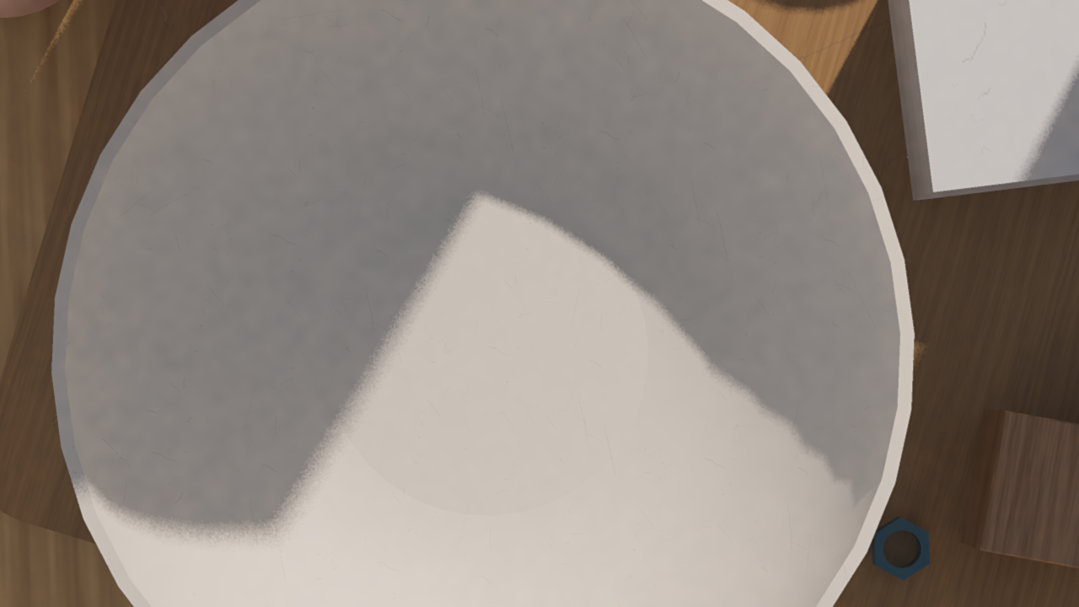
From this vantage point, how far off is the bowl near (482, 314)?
about 0.707 metres
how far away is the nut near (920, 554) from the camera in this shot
about 0.703 metres
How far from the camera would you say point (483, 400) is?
about 0.707 metres
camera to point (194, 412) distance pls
about 0.695 metres
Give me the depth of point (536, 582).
about 0.703 metres
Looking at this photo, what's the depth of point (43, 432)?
about 0.711 metres
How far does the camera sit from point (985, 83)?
about 0.676 metres
